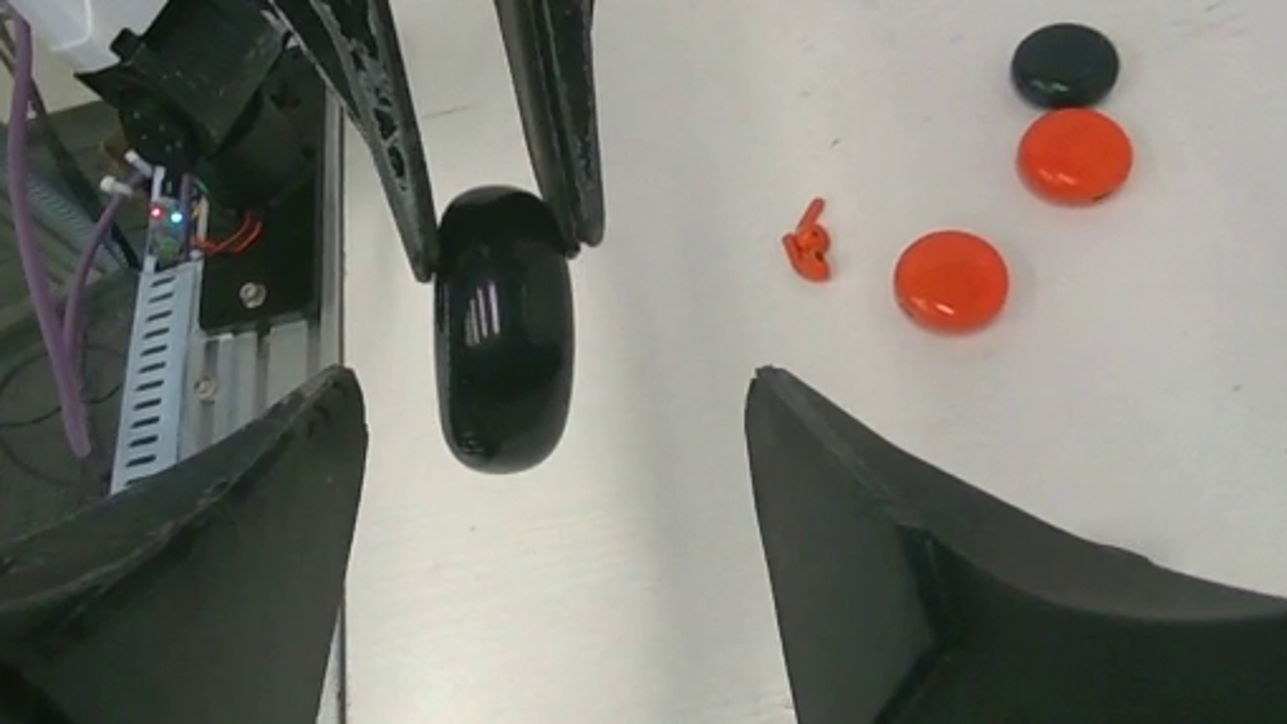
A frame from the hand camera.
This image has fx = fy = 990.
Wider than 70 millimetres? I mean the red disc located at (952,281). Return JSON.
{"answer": false}

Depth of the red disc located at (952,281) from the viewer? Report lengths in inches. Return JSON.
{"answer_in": 17.3}

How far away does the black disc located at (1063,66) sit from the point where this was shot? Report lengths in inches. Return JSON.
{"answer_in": 18.9}

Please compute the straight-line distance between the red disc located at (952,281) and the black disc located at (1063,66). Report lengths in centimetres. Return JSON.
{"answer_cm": 13.3}

